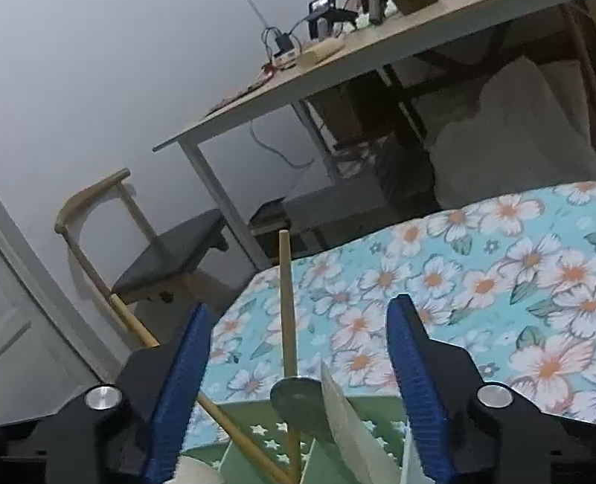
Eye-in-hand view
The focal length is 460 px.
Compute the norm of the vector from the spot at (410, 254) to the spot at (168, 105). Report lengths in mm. 1523 millimetres
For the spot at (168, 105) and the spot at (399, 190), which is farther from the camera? The spot at (168, 105)
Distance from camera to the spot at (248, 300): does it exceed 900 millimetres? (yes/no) No
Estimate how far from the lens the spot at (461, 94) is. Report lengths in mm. 1280 millimetres
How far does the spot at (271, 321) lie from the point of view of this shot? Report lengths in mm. 584 millimetres
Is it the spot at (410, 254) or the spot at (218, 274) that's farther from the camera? The spot at (218, 274)
